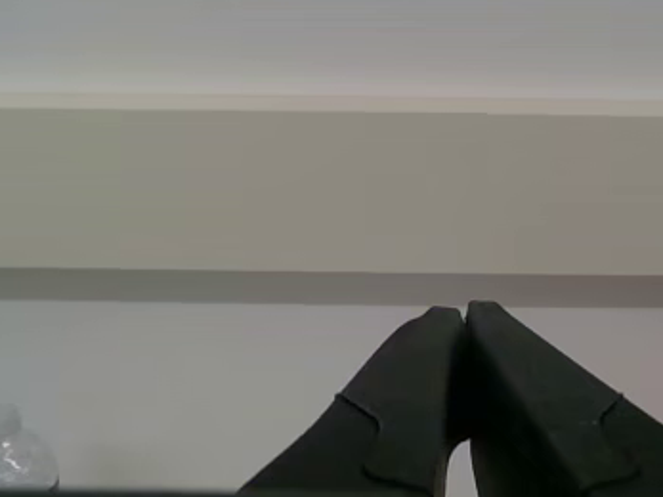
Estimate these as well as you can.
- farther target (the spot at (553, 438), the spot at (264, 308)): spot at (264, 308)
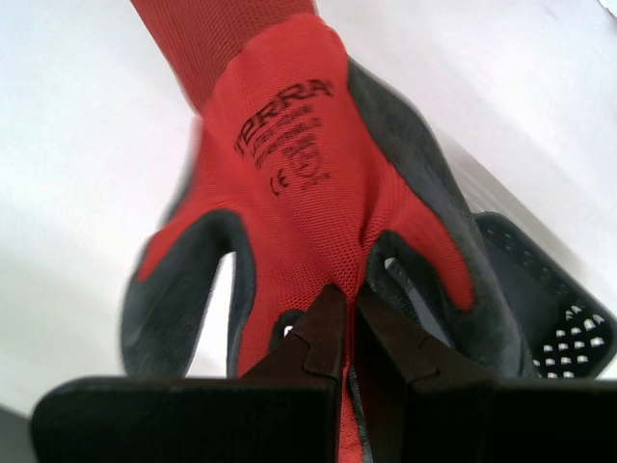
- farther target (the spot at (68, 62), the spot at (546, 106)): spot at (546, 106)
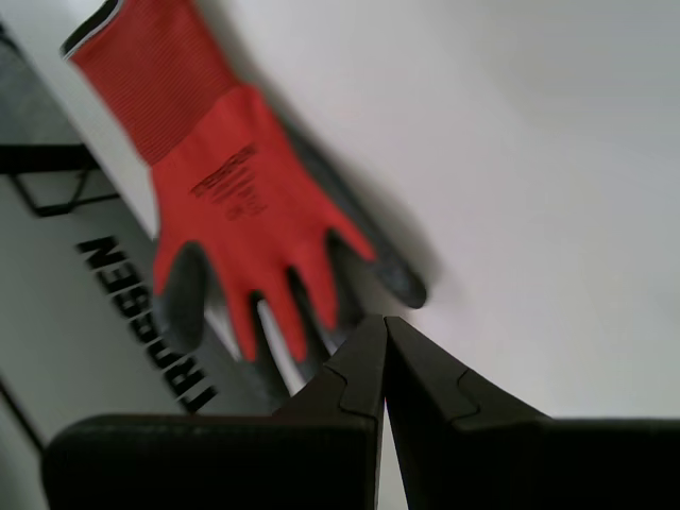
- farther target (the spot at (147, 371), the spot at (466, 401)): spot at (147, 371)
